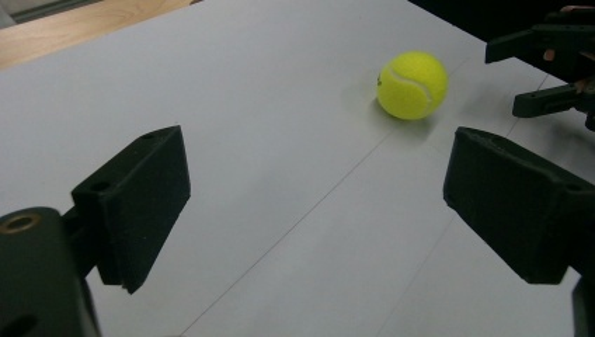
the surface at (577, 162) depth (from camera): 33 cm
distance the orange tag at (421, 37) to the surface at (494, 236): not found
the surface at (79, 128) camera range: 26 cm
